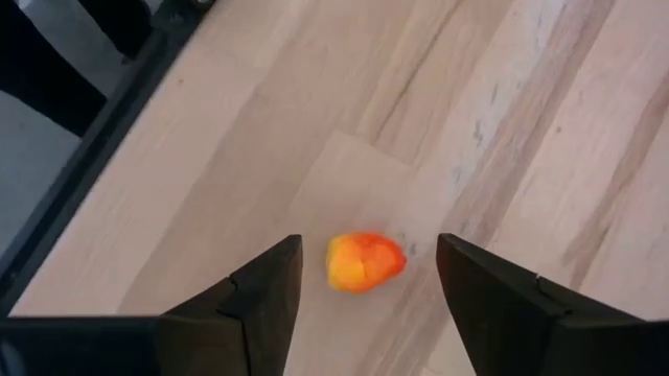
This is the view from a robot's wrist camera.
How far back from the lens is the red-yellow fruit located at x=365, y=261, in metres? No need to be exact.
Approximately 0.14 metres.
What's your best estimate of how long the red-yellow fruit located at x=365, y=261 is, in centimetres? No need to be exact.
Approximately 3 centimetres.
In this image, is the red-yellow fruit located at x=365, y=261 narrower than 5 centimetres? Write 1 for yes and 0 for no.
1
